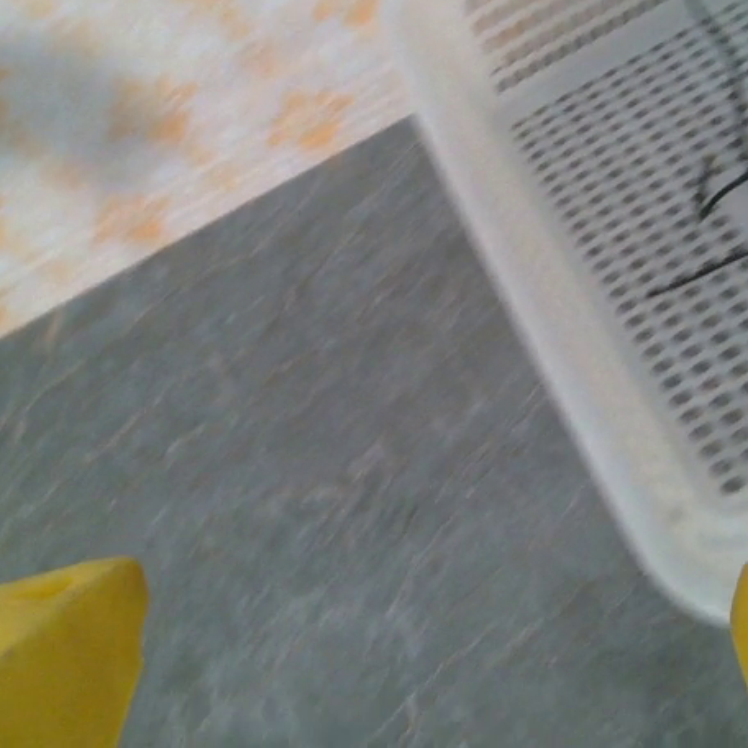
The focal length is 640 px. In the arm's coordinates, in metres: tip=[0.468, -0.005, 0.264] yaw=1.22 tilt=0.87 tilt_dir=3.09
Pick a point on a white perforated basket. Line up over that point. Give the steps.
White perforated basket: at (563, 338)
Going straight down, the gripper lands at: (607, 590)
Gap right in the picture ≈ 0.002 m
Gap up in the picture ≈ 0.091 m
Picture right, in the arm's axes = (cos(yaw), sin(yaw)) = (cos(1.22), sin(1.22)) = (0.344, 0.939)
Picture up, in the arm's axes = (-sin(yaw), cos(yaw)) = (-0.939, 0.344)
Move = gap right * picture right + gap up * picture up = 0.002 * (0.344, 0.939) + 0.091 * (-0.939, 0.344) = (-0.085, 0.033) m
Goal = tip + move = (0.468, -0.005) + (-0.085, 0.033) = (0.383, 0.028) m
Length of the move = sqrt((-0.085)^2 + 0.033^2) = 0.091 m
Lined up before moving (within 0.02 m)? 0.091 >= 0.02, so no
